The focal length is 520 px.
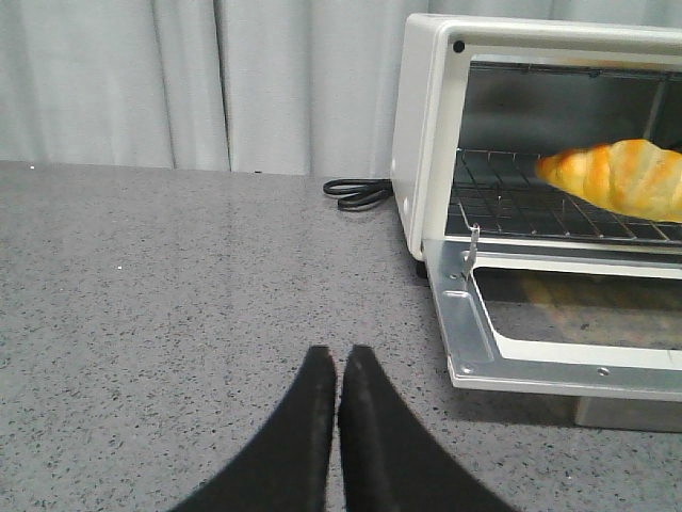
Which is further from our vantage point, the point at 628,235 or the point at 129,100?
the point at 129,100

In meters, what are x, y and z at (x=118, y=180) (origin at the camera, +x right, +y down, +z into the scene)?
(-0.269, -0.065, 0.638)

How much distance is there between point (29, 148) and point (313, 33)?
1.308ft

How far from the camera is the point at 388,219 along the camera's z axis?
0.571 m

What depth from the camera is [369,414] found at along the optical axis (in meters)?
0.083

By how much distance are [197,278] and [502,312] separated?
24.6 cm

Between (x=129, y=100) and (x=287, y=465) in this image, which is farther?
(x=129, y=100)

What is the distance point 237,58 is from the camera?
634 millimetres

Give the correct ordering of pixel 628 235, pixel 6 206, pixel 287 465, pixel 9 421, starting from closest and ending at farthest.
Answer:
1. pixel 287 465
2. pixel 9 421
3. pixel 628 235
4. pixel 6 206

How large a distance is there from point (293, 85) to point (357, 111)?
8.7 cm

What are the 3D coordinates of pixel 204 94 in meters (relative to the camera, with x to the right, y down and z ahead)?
(-0.170, -0.173, 0.652)

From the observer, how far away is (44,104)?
0.668 meters

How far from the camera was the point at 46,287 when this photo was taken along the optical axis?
1.348ft

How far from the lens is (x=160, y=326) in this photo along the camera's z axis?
371 millimetres

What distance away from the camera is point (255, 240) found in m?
0.508

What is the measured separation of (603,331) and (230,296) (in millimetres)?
282

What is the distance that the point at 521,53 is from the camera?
366 millimetres

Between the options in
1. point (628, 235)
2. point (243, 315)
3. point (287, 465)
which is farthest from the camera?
point (628, 235)

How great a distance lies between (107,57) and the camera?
64.1cm

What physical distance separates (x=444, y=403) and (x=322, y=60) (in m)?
0.468

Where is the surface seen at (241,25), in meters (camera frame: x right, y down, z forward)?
(-0.117, -0.245, 0.619)

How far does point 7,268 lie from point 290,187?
313mm
